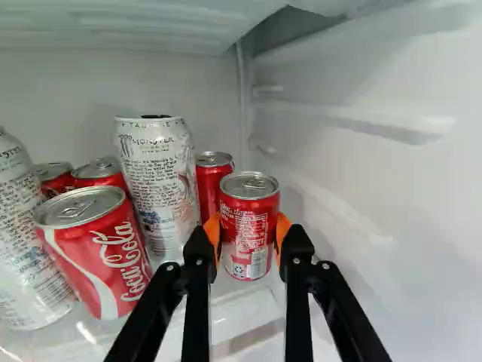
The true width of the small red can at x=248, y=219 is 5 cm.
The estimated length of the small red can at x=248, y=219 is 11 cm.
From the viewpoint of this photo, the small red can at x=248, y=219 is 15 cm away.
